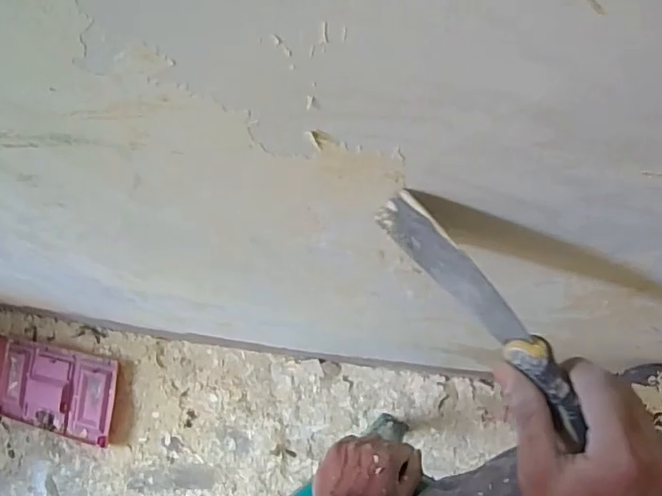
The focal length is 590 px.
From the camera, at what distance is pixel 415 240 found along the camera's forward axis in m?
0.271

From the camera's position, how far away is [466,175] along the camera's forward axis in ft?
0.745

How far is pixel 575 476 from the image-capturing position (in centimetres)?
23.0

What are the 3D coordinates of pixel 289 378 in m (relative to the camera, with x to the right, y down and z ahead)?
(-0.077, 0.226, 1.021)

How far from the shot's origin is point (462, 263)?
257mm

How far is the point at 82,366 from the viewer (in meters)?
1.076

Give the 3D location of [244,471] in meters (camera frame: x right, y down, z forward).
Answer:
(-0.166, 0.389, 0.986)

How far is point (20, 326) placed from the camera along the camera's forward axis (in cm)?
115.1

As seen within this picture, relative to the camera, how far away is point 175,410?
3.419 feet

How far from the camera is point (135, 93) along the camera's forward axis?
0.682 feet

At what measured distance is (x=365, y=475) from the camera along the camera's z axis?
21.07 inches

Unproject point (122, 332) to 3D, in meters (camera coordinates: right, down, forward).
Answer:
(-0.410, 0.155, 1.087)
